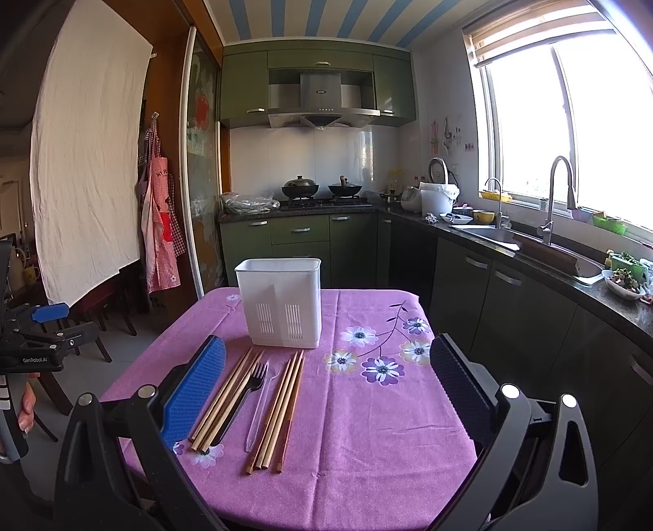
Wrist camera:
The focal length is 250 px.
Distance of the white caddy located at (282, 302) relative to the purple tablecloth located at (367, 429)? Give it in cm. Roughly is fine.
roughly 24 cm
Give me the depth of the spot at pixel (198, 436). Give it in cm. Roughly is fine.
roughly 25 cm
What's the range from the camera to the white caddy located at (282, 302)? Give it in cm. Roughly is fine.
roughly 42 cm
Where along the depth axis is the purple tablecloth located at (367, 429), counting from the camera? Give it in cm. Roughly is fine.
roughly 28 cm
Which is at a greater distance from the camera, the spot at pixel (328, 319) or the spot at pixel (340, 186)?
the spot at pixel (340, 186)
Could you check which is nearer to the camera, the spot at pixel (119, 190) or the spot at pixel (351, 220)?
the spot at pixel (119, 190)
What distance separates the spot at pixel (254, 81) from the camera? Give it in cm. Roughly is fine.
roughly 162 cm
